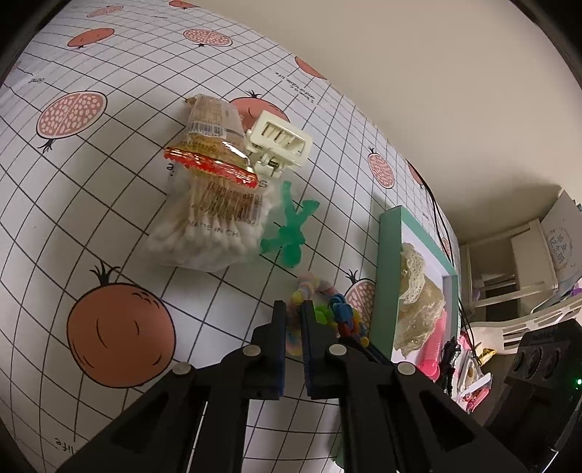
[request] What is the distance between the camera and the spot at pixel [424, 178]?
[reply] Around 43.4 cm.
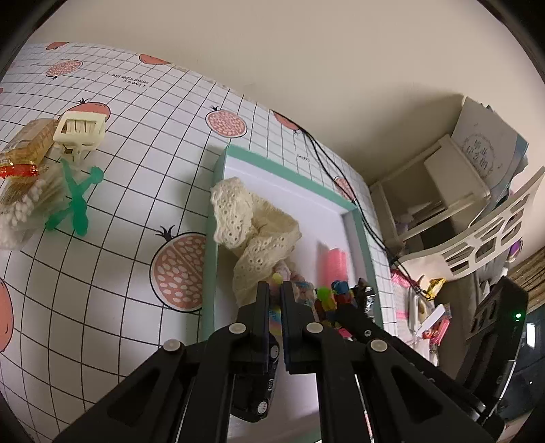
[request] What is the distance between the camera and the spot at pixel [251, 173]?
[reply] Around 23.7 cm.
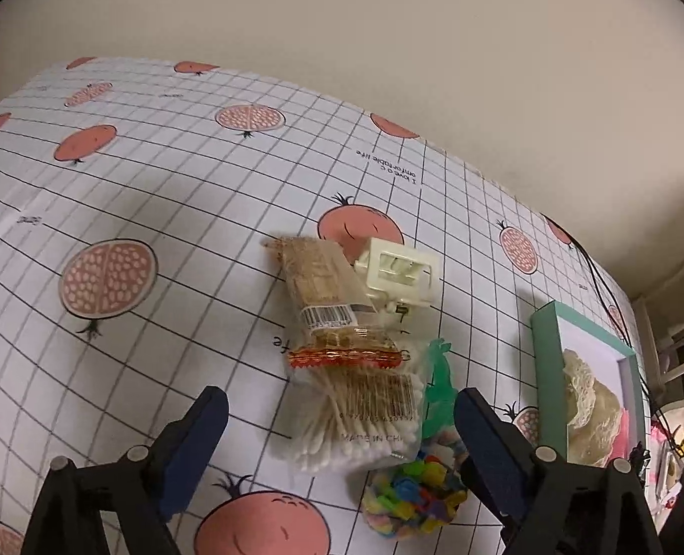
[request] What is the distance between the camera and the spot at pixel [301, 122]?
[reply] Around 29.7 cm.
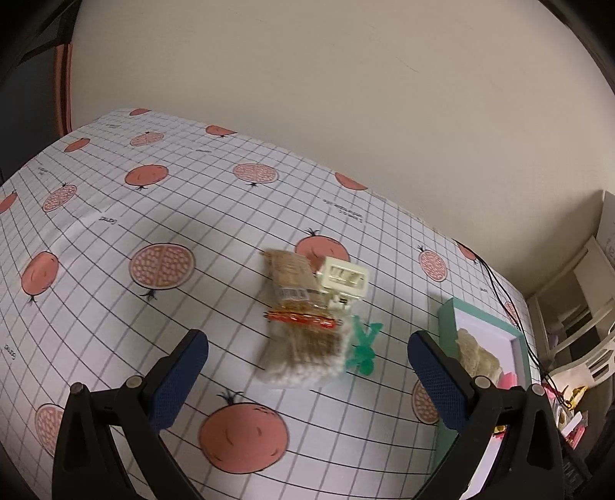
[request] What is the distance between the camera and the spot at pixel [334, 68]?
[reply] Around 32.5 cm.
